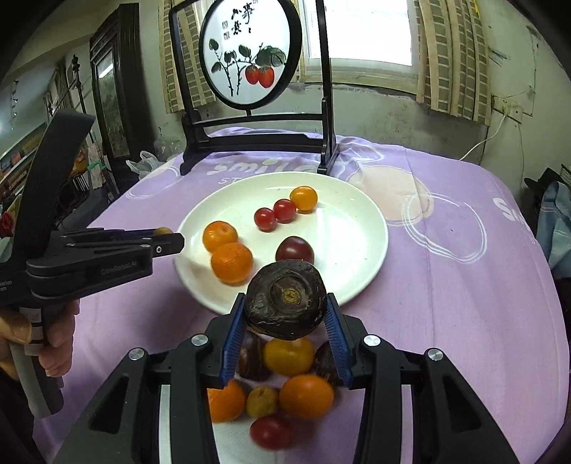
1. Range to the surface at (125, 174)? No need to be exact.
approx. 132 centimetres
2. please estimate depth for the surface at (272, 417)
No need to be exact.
approx. 12 centimetres
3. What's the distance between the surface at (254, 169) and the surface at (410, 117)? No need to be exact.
approx. 81 centimetres
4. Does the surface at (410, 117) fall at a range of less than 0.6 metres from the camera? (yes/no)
no
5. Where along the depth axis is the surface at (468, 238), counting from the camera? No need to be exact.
approx. 23 centimetres
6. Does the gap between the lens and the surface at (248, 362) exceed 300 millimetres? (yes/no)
no
